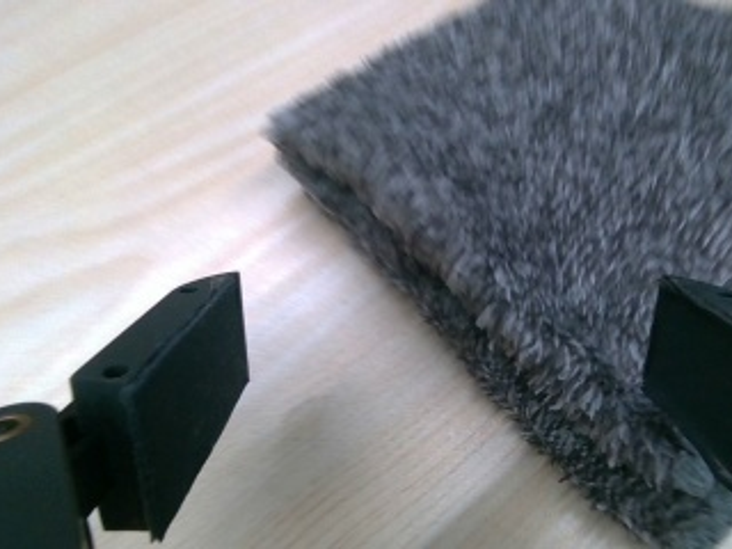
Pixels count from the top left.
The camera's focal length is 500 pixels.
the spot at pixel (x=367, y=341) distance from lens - 0.126 meters
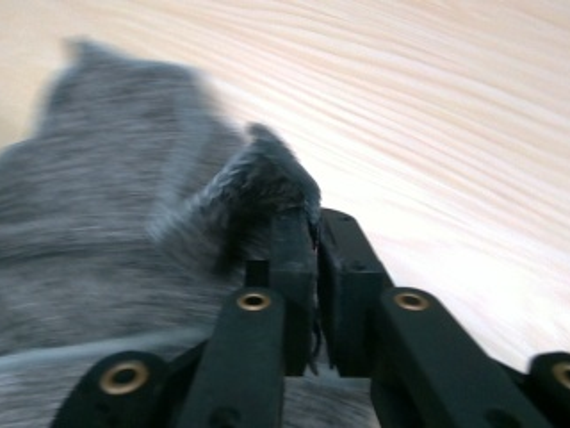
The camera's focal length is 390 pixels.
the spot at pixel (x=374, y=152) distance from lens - 0.209 meters
